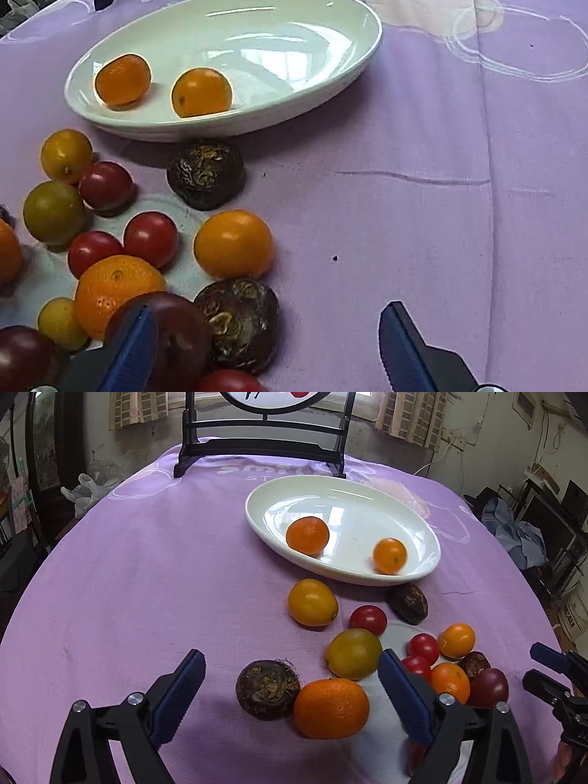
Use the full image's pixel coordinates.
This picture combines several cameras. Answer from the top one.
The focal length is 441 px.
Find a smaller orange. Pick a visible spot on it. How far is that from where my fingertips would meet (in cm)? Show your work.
Where the fingertips would meet: at (273, 320), depth ≈ 12.9 cm
Smaller orange: at (201, 91), depth ≈ 27.9 cm
Forward = object depth − fingertip depth = 27.9 − 12.9 = 15.0 cm
Right of the fingertips ≈ -4.5 cm
Down from the fingertips ≈ -10.7 cm
Total distance = √(forward² + right² + down²) = √(15.0² + (-4.5)² + (-10.7)²) = 19.0 cm
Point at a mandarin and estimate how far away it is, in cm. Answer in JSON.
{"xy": [123, 79], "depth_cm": 30.3}
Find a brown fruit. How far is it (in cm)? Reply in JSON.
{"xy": [240, 323], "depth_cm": 16.8}
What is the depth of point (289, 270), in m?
0.208
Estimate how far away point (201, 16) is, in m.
0.414
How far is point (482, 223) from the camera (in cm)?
20.9
